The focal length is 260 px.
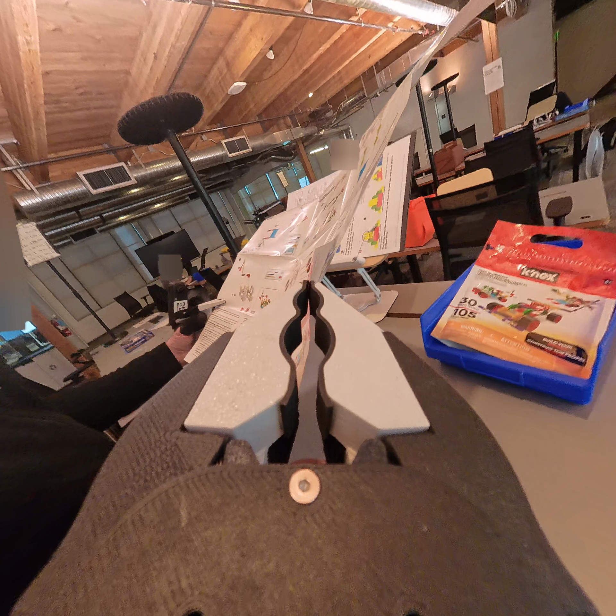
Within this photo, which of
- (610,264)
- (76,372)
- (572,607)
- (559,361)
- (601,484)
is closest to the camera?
(572,607)

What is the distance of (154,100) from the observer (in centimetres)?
104.7

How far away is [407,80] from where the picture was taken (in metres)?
0.18

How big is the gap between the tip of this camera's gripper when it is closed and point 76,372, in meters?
3.10

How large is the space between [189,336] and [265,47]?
14.269ft

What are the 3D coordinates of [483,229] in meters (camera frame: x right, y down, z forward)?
(0.892, -0.402, 1.318)

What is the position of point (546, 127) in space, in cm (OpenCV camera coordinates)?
(351.4, -266.2, 381.3)

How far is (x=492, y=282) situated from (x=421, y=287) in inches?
9.79

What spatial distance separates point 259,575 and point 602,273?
62.9cm

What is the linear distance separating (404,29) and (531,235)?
5.78 meters

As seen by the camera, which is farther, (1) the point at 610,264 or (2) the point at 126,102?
(2) the point at 126,102

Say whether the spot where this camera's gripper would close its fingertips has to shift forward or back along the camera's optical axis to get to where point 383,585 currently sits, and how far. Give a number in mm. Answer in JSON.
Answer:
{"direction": "back", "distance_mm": 114}

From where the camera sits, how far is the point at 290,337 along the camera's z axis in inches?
3.92

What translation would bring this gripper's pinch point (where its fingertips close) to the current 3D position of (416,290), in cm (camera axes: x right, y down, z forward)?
(30.8, -3.6, 58.2)

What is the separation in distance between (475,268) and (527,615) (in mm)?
582

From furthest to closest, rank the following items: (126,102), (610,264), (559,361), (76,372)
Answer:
1. (126,102)
2. (76,372)
3. (610,264)
4. (559,361)

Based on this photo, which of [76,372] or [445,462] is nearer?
[445,462]

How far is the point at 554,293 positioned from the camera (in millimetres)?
440

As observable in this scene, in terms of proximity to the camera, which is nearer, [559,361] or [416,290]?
[559,361]

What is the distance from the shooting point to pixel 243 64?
11.602 ft

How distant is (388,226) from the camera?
0.59 meters

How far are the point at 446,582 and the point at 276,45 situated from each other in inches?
231.78

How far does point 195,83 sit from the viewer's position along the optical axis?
4061 millimetres

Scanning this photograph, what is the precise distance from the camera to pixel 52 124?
11.365 feet

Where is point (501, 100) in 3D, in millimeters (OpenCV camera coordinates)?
(3588, -3843, 4781)

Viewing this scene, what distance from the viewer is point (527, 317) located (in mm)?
419

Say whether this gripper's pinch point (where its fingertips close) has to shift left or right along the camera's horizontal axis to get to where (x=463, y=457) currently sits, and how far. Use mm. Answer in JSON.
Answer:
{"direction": "right", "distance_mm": 34}
